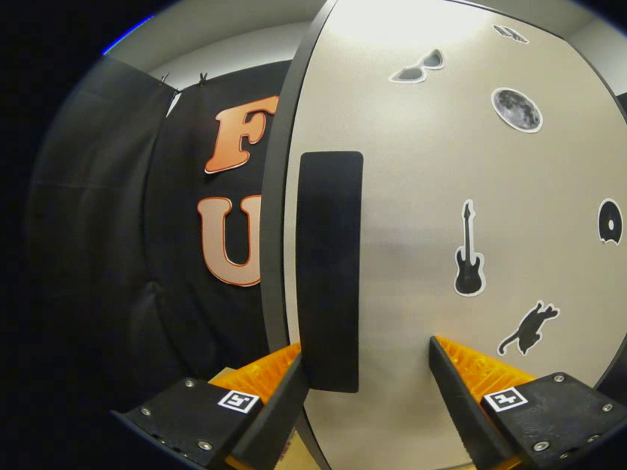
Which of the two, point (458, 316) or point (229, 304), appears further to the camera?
point (229, 304)

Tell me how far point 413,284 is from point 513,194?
0.100m

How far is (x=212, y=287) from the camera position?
63.9cm

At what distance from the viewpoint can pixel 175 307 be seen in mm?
690

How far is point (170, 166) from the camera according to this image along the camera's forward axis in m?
0.728

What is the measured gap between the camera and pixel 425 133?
0.448 ft

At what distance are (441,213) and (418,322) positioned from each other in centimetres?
8.2

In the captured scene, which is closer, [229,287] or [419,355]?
[419,355]

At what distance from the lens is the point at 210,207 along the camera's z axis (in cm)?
64.6

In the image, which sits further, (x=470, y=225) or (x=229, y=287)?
(x=229, y=287)

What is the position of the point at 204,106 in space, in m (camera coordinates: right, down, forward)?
(-0.423, -0.511, 0.695)

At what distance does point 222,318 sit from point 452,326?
0.638m

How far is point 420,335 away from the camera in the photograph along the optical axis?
13.5cm

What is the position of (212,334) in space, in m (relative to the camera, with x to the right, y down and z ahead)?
(-0.319, 0.329, 0.633)

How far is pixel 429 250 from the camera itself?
13.5 centimetres

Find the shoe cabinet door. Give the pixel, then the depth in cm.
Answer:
(439,186), 13.4 cm

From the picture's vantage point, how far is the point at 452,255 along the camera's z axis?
0.131m

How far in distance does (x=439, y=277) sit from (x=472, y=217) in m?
0.049
